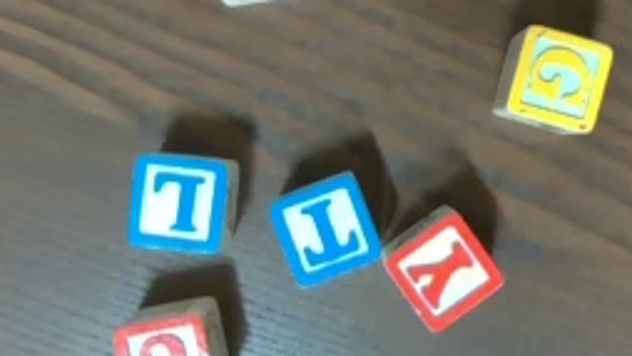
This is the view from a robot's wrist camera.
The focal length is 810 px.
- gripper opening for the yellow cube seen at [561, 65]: 3 cm
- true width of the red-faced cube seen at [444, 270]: 3 cm
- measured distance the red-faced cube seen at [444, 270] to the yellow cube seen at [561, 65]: 8 cm
